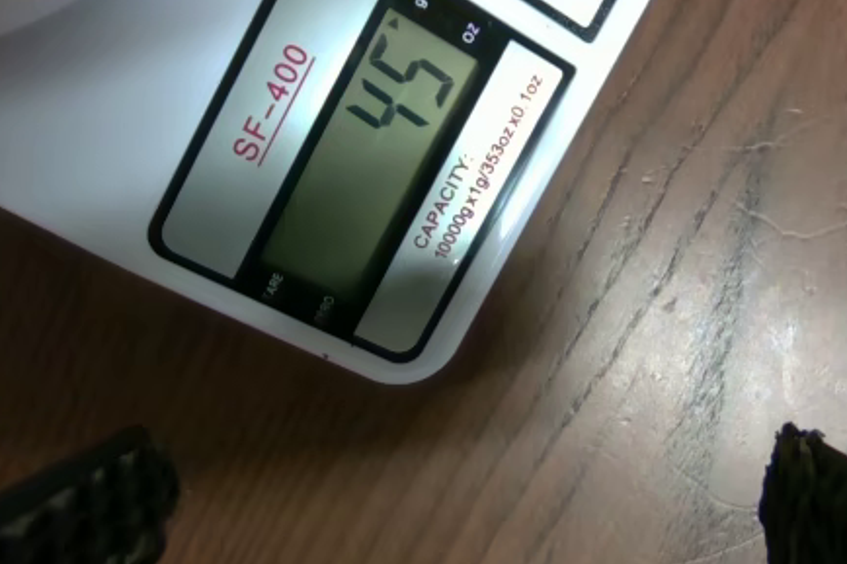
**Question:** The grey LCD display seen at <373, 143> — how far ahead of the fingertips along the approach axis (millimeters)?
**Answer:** 46 millimeters

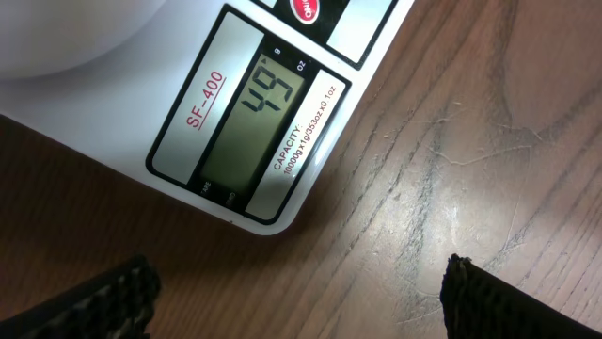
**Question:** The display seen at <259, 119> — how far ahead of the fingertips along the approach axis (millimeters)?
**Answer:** 48 millimeters

